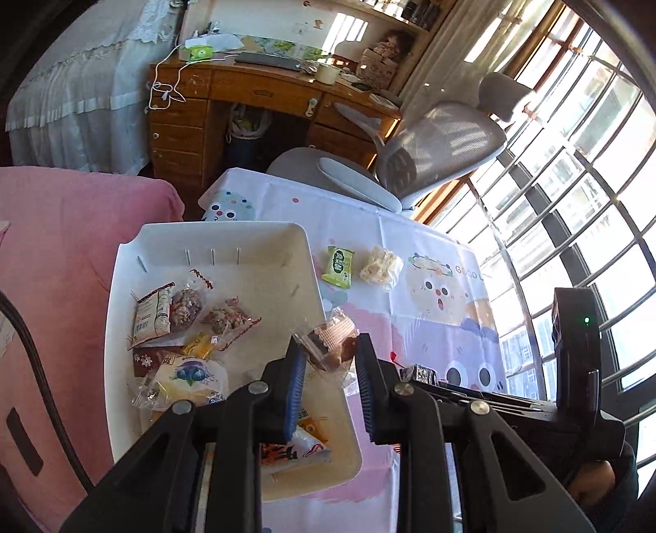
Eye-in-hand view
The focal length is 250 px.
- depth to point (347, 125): 37.6 inches.
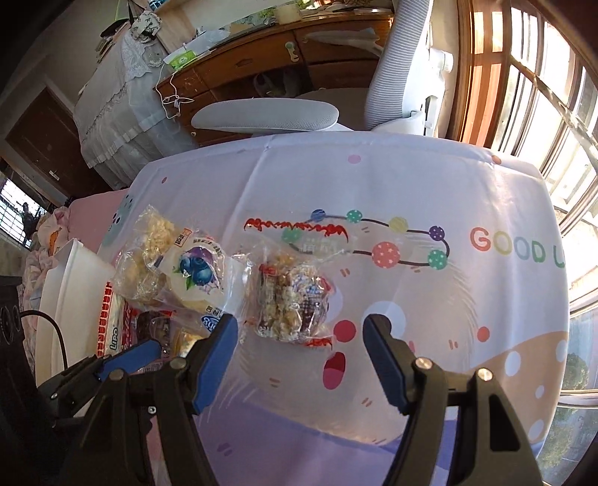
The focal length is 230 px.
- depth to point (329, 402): 5.0 inches.
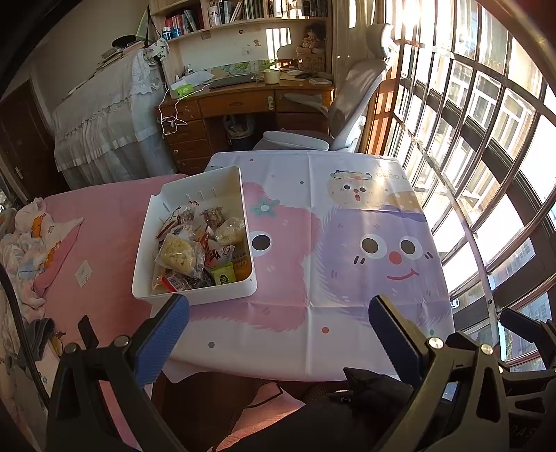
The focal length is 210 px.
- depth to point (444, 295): 14.1 inches.
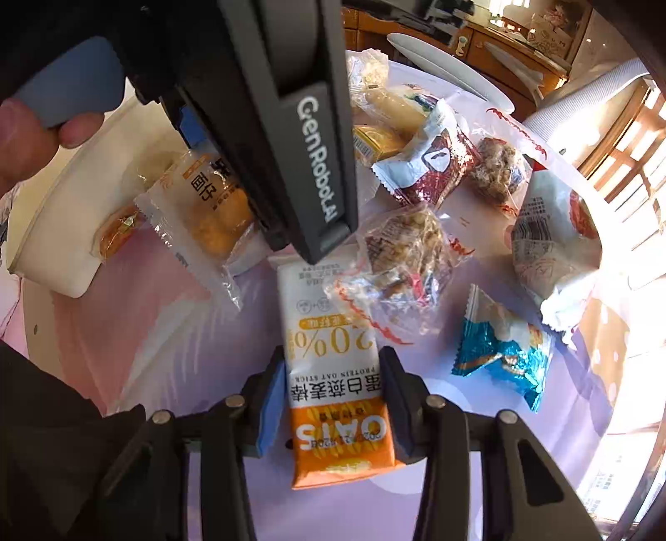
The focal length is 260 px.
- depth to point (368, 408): 3.9 inches.
